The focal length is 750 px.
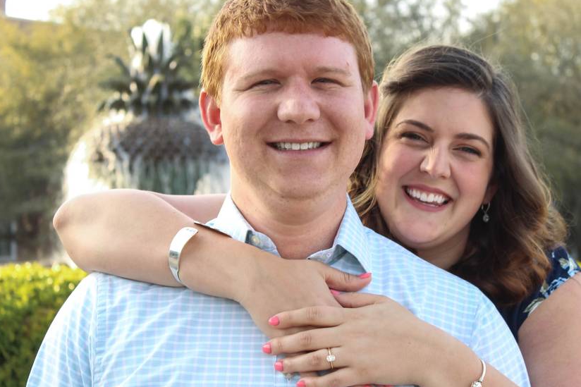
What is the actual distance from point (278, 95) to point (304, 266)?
0.45 meters

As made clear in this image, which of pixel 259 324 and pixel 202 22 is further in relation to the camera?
pixel 202 22

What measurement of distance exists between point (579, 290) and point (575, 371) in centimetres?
40

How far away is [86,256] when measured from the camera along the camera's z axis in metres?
2.22

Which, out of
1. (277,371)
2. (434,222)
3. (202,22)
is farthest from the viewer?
(202,22)

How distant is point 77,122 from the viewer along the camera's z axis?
25.6 metres

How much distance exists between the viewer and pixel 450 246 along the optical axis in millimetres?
3186

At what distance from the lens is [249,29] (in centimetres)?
197

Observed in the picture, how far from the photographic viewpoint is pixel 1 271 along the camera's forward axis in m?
5.68

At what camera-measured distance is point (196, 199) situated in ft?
9.19

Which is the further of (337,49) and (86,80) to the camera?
(86,80)

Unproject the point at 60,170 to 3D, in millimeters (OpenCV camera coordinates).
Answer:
(-7544, -766, 24676)

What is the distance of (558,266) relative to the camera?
292cm

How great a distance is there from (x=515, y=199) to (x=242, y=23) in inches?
62.5

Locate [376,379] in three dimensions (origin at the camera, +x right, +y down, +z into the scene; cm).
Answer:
(21, 45, 182)

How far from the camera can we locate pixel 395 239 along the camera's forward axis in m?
3.08

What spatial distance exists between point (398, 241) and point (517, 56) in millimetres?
21898

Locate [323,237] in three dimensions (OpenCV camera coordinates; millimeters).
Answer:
(93, 125, 2130)

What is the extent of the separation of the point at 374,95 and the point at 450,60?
884mm

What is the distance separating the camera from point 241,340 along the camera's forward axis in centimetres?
194

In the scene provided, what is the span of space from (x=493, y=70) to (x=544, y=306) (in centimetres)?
99

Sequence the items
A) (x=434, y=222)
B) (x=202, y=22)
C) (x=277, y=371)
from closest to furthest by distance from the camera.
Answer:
(x=277, y=371)
(x=434, y=222)
(x=202, y=22)

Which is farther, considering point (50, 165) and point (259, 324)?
point (50, 165)
